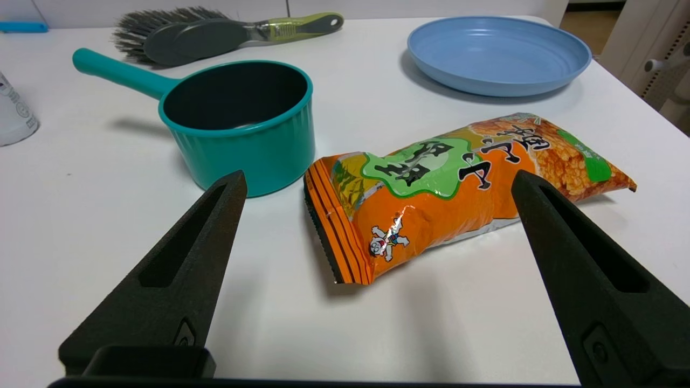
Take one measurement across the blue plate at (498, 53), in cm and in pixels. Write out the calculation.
Real size: about 19.1 cm
Opposite edges: (410, 56), (592, 56)
Size in pixels = 592 - 410 = 182 px
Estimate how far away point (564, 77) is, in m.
0.34
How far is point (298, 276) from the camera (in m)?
0.22
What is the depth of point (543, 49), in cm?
42.8
